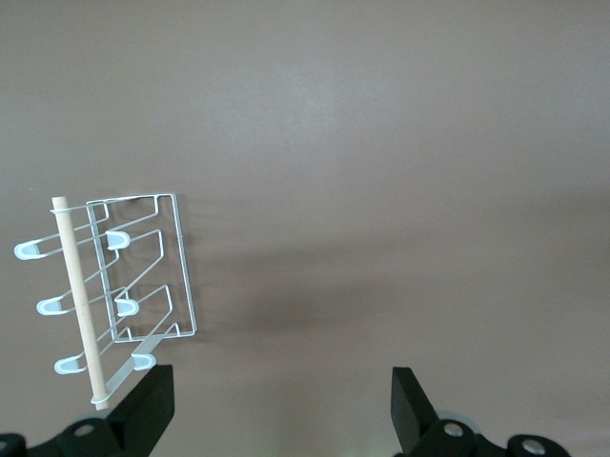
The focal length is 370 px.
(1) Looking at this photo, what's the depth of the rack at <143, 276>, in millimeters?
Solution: Approx. 577 millimeters
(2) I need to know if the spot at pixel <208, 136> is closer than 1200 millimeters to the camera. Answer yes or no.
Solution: Yes
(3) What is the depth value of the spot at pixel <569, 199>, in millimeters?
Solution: Approx. 566 millimeters
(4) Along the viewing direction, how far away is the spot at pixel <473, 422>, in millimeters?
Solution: Approx. 628 millimeters
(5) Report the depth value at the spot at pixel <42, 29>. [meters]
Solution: Approx. 0.513 meters
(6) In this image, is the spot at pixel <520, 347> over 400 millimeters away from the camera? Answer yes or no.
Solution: Yes
